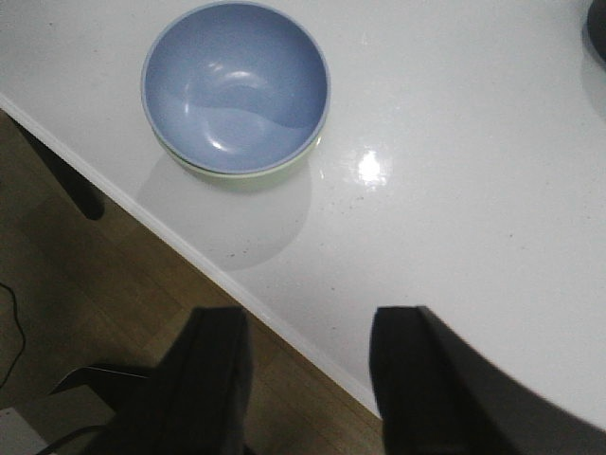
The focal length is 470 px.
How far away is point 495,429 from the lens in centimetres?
6.8

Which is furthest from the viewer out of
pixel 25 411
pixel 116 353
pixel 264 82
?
pixel 116 353

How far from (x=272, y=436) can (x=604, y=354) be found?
33.06 inches

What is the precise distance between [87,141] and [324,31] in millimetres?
247

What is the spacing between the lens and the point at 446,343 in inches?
3.55

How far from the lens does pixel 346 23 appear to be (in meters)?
0.47

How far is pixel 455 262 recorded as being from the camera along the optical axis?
35.8cm

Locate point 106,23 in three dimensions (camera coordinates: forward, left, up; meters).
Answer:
(0.465, 0.191, 0.191)

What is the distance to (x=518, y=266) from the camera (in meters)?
0.36

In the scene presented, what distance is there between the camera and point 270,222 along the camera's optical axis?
370mm

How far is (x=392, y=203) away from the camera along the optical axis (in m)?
0.38

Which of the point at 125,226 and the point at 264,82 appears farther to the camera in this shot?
the point at 125,226

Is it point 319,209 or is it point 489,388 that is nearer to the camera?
point 489,388

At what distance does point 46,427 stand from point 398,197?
616 mm

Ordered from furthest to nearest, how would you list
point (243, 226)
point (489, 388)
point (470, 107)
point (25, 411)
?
point (25, 411), point (470, 107), point (243, 226), point (489, 388)

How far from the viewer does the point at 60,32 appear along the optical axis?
1.506 feet

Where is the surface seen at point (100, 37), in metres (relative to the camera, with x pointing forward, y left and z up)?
(0.456, 0.193, 0.174)

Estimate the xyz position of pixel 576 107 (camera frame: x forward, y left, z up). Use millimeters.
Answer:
(428, -251, 99)

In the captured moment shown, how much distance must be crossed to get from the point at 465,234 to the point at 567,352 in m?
0.11

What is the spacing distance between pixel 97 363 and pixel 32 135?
81.2 cm

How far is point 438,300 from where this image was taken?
344mm

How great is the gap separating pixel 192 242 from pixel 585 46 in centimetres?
42.3

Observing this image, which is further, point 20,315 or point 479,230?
point 20,315
